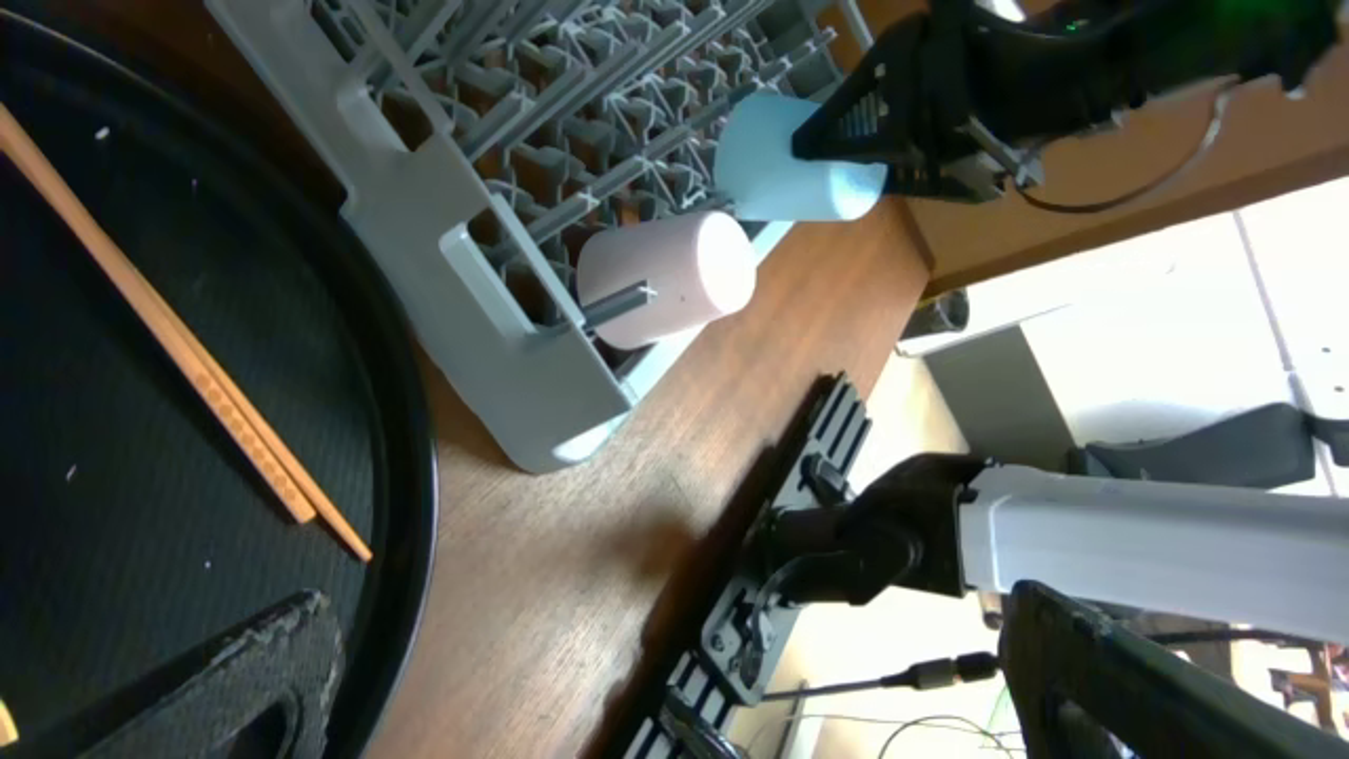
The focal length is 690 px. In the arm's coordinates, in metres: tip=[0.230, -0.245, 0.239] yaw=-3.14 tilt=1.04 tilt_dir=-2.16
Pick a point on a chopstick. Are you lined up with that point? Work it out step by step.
Chopstick: pixel (302, 496)
Where the gripper would land, going straight down: (236, 618)
Error right in the image: about 0.015 m
Error up in the image: about 0.050 m
Image right, in the arm's axes = (cos(yaw), sin(yaw)) = (cos(-3.14), sin(-3.14)) = (-1.000, -0.002)
Image up, in the arm's axes = (-sin(yaw), cos(yaw)) = (0.002, -1.000)
Move = error right * image right + error up * image up = 0.015 * (-1.000, -0.002) + 0.050 * (0.002, -1.000) = (-0.015, -0.050) m
Goal = tip + move = (0.230, -0.245) + (-0.015, -0.050) = (0.215, -0.295) m
Distance to move = sqrt((-0.015)^2 + (-0.050)^2) = 0.052 m
Lined up (within 0.02 m)? 0.052 >= 0.02, so no
